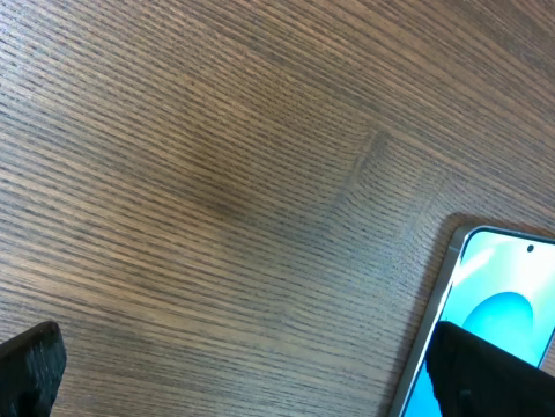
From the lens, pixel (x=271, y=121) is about 0.126 metres away.
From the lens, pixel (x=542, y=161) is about 0.169 metres away.
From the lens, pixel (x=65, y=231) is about 0.112 metres away.
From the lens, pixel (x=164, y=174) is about 0.118 metres away.
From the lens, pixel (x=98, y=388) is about 0.128 metres away.
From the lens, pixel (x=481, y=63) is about 0.147 metres away.
